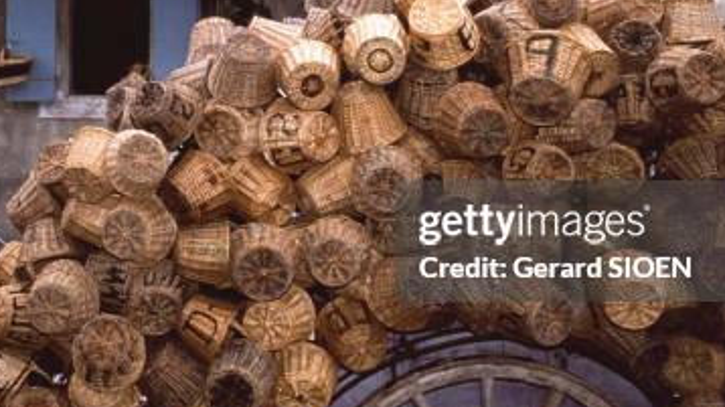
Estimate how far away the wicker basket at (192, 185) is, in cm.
282.0
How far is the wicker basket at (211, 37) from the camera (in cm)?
345.9
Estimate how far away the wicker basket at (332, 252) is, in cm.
273.2
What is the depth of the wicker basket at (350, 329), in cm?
283.2
